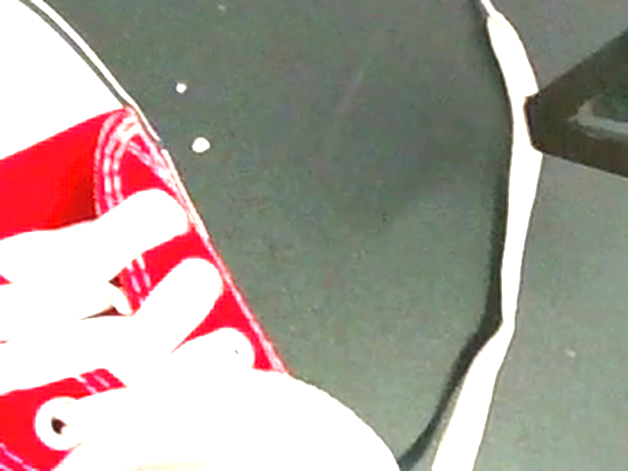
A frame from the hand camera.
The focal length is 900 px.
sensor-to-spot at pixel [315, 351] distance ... 244mm
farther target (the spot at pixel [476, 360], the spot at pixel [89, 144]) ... the spot at pixel [476, 360]
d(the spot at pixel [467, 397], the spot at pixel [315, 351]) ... 51mm
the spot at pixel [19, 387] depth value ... 167mm
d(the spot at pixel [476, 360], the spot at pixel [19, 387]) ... 145mm
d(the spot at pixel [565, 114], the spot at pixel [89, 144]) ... 125mm
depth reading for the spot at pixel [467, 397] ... 262mm
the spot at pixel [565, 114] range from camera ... 235mm
